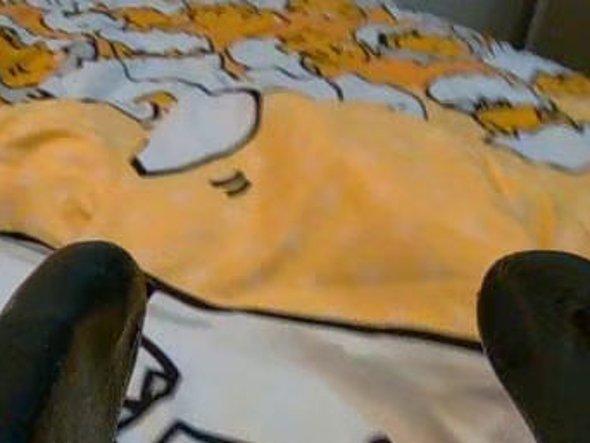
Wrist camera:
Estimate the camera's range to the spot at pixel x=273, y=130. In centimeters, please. 41.3 cm
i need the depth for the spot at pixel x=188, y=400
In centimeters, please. 29.6 cm
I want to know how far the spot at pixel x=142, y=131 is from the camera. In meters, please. 0.448 m
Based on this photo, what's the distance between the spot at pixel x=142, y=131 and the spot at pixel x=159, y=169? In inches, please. 2.4 in
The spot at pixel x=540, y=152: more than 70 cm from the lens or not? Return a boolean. false
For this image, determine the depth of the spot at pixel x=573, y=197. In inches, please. 20.2 in
